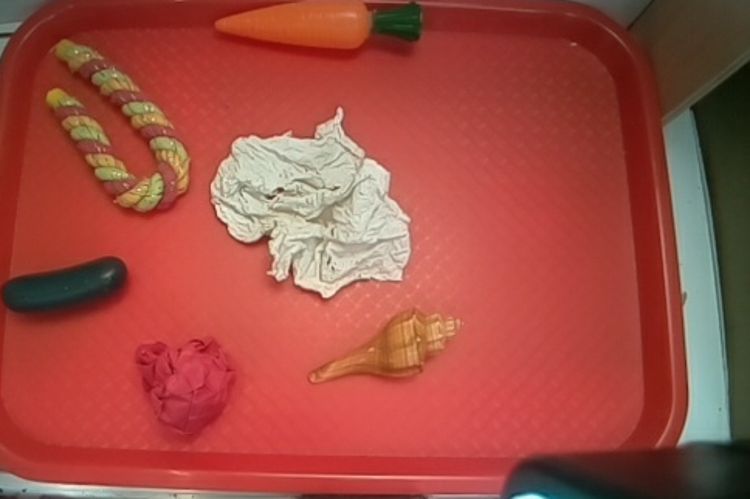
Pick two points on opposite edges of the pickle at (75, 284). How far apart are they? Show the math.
Real size ≈ 6.6 cm
Edge pixels: (3, 301), (125, 274)
Apparent size = √((125 - 3)² + (301 - 274)²) = 125 px
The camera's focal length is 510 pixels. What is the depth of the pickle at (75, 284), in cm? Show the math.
Depth = focal length × real size / apparent size = 510 × 6.6 / 125 = 26.9 cm
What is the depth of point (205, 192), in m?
0.279
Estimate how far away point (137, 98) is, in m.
0.280
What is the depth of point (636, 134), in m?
0.282
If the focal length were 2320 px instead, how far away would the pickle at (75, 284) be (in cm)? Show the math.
Depth = focal length × real size / apparent size = 2320 × 6.6 / 125 = 122.5 cm
